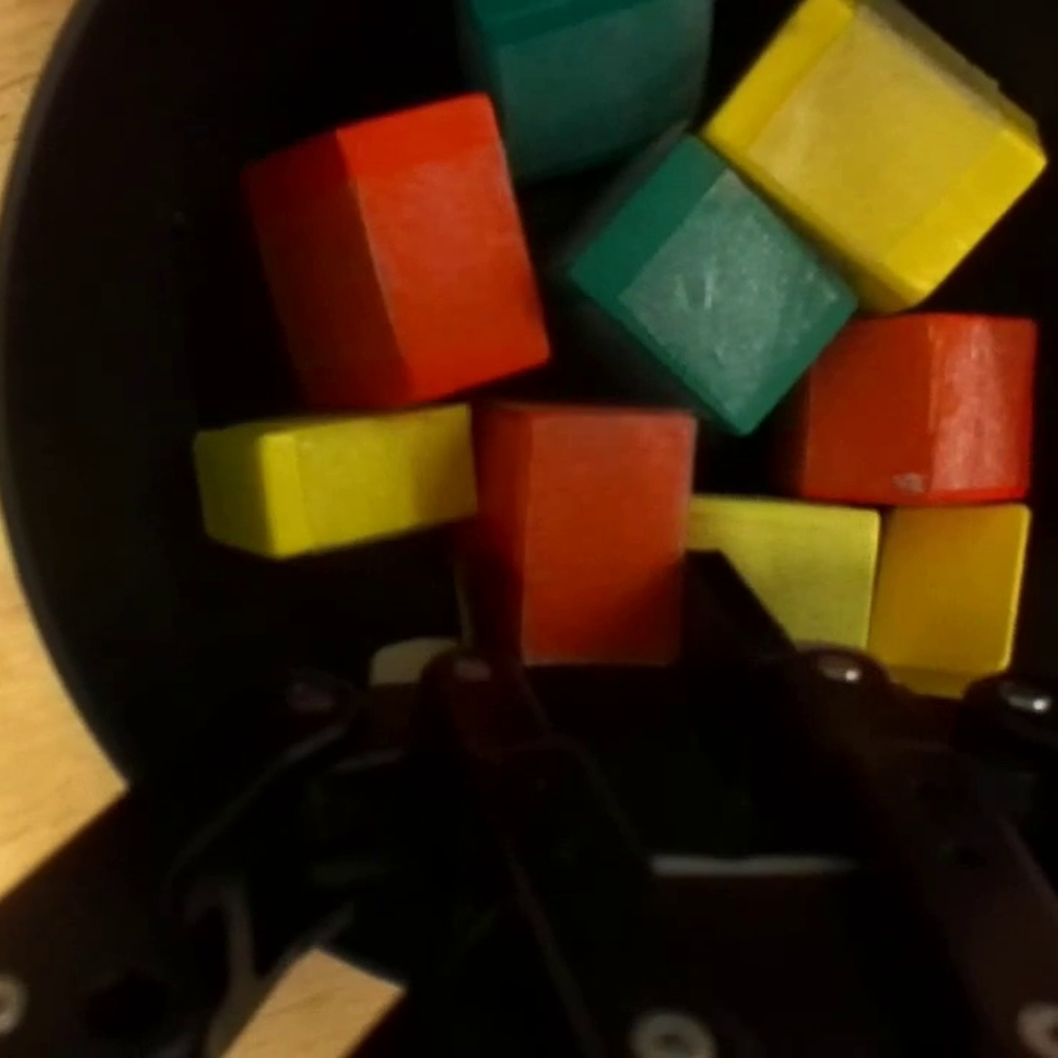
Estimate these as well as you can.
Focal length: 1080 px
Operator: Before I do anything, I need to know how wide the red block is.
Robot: 3.1 centimeters
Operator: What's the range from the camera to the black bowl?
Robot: 15.0 centimeters
